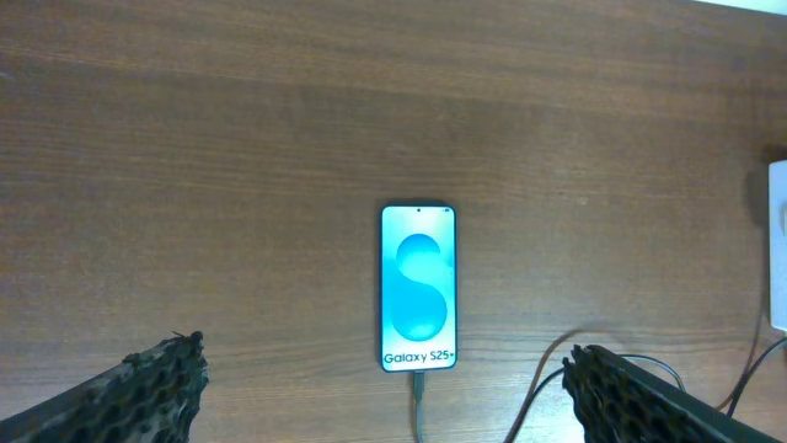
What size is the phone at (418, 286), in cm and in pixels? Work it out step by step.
Real size ≈ 15.7 cm
Opposite edges: (418, 206), (418, 369)
Apparent size = 369 − 206 = 163 px
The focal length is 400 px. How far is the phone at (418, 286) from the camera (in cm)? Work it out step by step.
Depth = focal length × real size / apparent size = 400 × 15.7 / 163 = 38.5 cm
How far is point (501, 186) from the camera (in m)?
0.420
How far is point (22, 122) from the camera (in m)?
0.330
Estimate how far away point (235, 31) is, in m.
0.370
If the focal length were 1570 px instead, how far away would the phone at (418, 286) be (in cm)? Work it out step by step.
Depth = focal length × real size / apparent size = 1570 × 15.7 / 163 = 151.2 cm
